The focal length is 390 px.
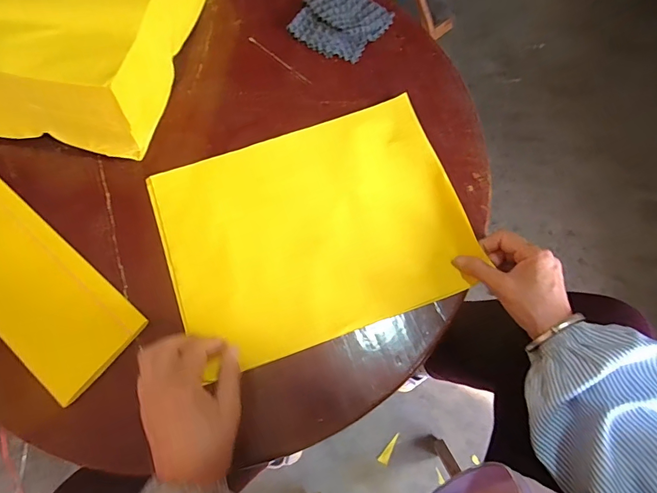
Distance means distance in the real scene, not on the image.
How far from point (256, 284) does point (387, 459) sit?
1.963 feet

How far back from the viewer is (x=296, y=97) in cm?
55.1

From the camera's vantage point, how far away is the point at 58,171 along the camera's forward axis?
501mm

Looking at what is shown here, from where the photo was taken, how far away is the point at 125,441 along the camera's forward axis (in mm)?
416

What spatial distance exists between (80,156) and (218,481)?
17.32 inches

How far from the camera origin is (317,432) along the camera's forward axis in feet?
1.382

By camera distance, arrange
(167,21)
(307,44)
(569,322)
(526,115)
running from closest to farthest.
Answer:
(569,322)
(167,21)
(307,44)
(526,115)

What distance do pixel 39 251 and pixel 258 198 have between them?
0.270m

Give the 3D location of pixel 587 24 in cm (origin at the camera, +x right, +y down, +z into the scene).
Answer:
(88.4, -76.2, 138.5)

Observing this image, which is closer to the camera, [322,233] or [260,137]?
[322,233]

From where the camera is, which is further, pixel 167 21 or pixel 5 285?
pixel 167 21

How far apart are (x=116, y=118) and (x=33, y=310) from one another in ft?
0.777

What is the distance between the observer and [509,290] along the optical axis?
42.4 cm

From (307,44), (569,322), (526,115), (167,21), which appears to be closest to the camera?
(569,322)

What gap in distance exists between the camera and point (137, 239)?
0.472 m

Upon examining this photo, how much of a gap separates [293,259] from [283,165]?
0.417 feet

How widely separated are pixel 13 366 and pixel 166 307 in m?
0.171

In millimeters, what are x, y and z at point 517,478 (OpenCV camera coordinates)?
(137, 169, 292)

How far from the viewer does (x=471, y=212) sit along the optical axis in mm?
510

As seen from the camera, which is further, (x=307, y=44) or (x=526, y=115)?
(x=526, y=115)

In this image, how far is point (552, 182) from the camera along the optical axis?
1.050 m

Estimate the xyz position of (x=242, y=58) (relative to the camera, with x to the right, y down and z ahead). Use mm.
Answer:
(-127, -276, 568)

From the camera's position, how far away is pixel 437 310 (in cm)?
45.8
